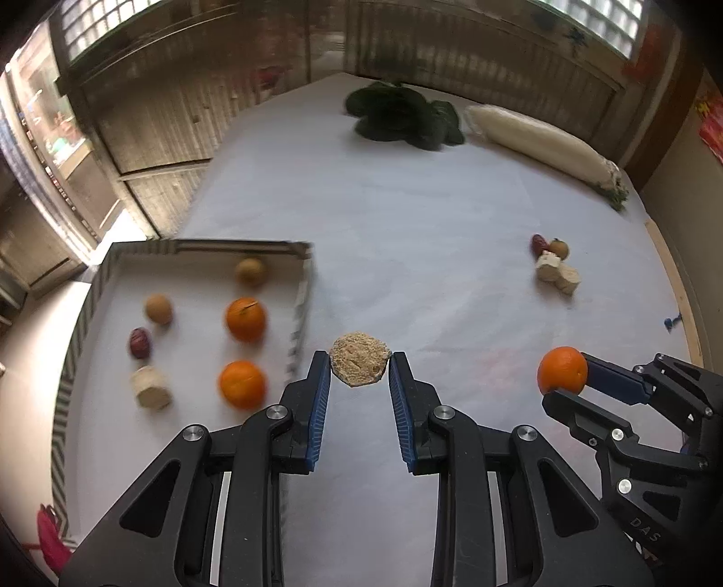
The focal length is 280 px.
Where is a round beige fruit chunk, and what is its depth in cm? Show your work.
Location: (360, 357)
Opposite edges: (332, 347), (383, 373)
Size in pixels = √((383 − 332)² + (373 − 347)²) = 57 px
Real size ≈ 2.5 cm
Distance from the camera = focal length × real size ÷ size in pixels = 280 × 2.5 ÷ 57 = 12.3 cm
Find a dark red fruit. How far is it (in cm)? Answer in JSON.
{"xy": [139, 343], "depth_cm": 17.5}
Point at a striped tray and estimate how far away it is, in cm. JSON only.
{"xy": [212, 255], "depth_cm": 21.4}
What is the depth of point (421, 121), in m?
0.320
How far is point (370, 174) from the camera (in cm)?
29.8
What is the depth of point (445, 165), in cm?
31.4
